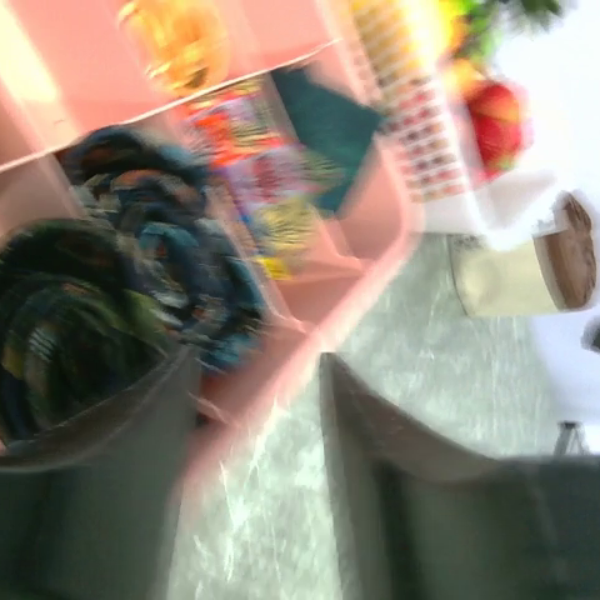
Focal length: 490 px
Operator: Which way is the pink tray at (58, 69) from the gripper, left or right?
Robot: Left.
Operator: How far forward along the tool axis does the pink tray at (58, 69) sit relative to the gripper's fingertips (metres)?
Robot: ~0.132 metres.
